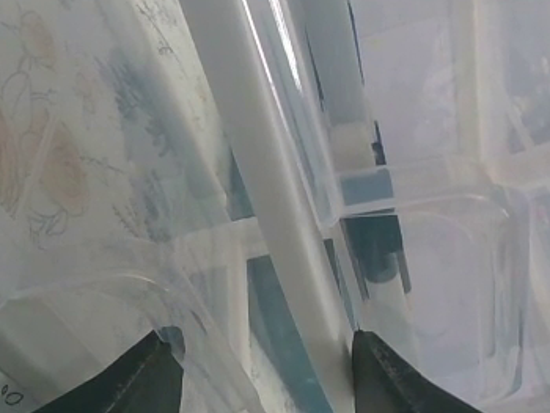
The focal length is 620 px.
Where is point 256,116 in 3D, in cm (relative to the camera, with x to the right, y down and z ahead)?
(-0.3, -1.4, 10.0)

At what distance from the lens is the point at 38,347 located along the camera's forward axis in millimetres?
137

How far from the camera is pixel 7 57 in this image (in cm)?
16.1

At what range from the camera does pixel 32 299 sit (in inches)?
5.54

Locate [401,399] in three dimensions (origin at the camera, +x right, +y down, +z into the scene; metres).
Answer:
(0.020, 0.031, 0.096)

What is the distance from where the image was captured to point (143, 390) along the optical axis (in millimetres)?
103

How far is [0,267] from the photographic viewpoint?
132 mm

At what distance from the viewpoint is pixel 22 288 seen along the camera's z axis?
0.139 m

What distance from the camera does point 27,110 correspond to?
6.45 inches

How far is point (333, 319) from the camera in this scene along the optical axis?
0.446 feet

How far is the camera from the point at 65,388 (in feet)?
0.467

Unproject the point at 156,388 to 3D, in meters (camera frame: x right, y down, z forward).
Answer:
(-0.022, 0.034, 0.113)
